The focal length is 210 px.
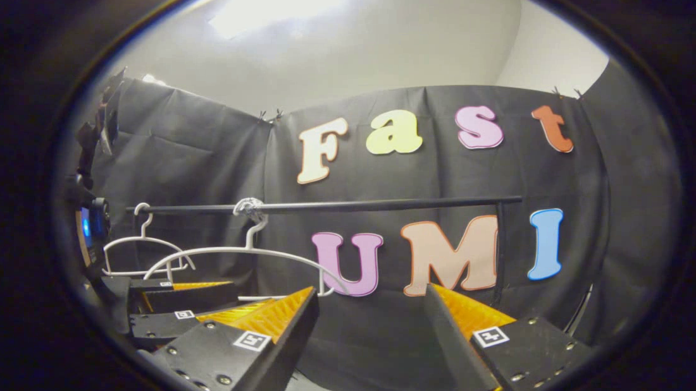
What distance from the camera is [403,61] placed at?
93.6 centimetres

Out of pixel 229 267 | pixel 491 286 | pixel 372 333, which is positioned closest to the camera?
pixel 491 286

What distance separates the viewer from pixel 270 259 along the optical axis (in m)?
0.89

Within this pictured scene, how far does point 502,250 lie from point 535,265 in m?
0.44

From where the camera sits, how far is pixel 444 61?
82.3cm

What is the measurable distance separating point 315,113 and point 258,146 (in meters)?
0.39

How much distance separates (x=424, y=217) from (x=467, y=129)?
0.48 m

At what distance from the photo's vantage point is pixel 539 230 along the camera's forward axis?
477mm

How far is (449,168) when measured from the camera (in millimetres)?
697

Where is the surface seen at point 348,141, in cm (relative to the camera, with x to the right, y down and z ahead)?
(-0.2, -28.8, 91.4)

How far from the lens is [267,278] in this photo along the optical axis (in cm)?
86.5

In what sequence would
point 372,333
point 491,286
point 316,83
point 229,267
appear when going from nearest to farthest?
point 491,286, point 372,333, point 229,267, point 316,83

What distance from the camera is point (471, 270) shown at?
56.6 centimetres

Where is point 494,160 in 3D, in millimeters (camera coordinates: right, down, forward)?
(567, -166, 632)

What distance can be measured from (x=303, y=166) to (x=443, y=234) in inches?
28.34

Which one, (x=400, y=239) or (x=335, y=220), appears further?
(x=335, y=220)

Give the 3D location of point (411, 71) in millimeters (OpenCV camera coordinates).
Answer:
(344, -841, 933)

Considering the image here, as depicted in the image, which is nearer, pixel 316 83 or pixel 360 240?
pixel 360 240

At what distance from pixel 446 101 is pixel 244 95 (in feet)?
4.34

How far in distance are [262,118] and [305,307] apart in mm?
1315

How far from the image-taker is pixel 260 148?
1075mm

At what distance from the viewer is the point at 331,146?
0.94m
